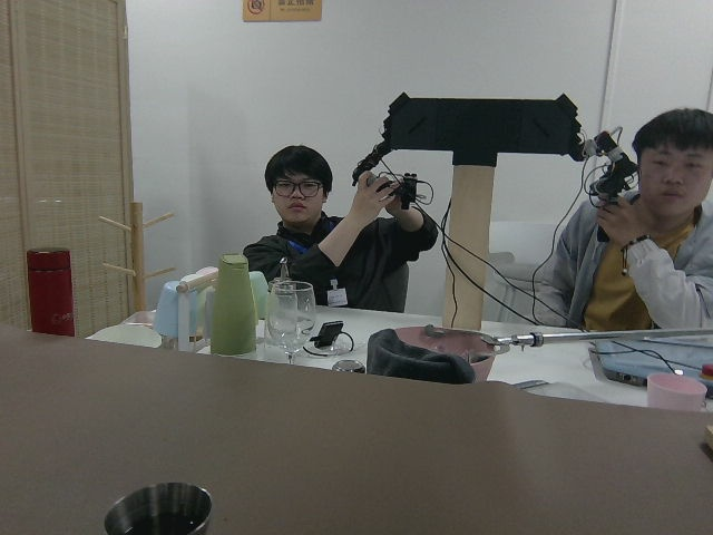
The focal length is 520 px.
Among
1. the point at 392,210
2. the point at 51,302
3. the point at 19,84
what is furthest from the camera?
the point at 19,84

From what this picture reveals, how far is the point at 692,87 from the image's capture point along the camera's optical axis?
2220 mm

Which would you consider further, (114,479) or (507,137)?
(507,137)

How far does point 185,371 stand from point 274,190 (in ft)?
2.873

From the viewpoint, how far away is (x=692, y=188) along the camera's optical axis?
47.72 inches

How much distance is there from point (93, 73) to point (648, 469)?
6.386 feet

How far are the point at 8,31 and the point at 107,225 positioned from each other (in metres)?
0.672

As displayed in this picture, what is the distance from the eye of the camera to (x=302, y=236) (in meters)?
1.575

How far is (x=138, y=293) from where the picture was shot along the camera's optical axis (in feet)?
3.712

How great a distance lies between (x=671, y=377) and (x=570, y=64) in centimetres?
191.8

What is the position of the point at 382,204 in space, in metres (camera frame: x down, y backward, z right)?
(-0.174, -1.369, 0.067)

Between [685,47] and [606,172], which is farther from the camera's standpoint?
[685,47]

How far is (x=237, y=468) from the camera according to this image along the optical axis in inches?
18.61

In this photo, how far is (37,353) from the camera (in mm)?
725

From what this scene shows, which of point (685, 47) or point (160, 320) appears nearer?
point (160, 320)

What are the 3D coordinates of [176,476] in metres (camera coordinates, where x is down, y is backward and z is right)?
(0.182, -0.458, -0.160)

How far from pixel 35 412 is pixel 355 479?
0.362 meters

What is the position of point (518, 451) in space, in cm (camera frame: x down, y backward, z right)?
(18.1, -51.7, 16.1)

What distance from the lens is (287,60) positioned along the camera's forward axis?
2.523 meters

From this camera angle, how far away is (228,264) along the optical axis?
77.4cm

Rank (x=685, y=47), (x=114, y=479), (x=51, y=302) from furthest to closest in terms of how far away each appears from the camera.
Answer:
(x=685, y=47)
(x=51, y=302)
(x=114, y=479)

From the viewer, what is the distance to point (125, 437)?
20.47 inches

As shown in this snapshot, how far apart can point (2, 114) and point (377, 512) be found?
1.632m
